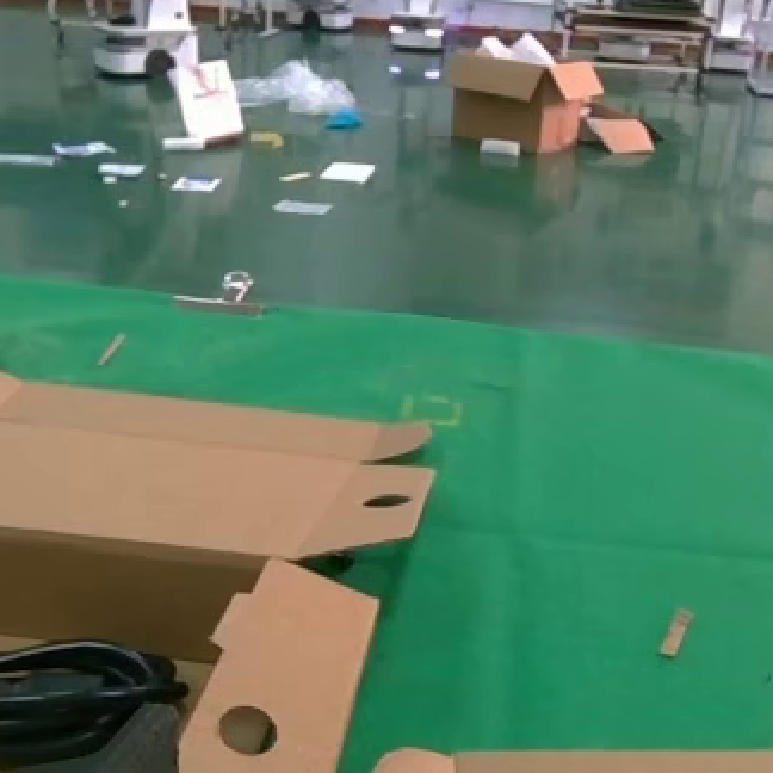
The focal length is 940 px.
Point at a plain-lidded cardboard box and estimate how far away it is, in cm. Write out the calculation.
Position in the image: (523, 101)
Endpoints: (455, 98), (581, 109)
Size in pixels = √((581 − 455)² + (109 − 98)²) = 126 px
Actual size ≈ 52.9 cm
Distance from the camera = focal length × actual size / size in pixels = 940 × 52.9 / 126 = 394.7 cm
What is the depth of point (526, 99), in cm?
379.3
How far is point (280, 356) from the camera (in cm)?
67.7
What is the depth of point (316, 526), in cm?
44.7
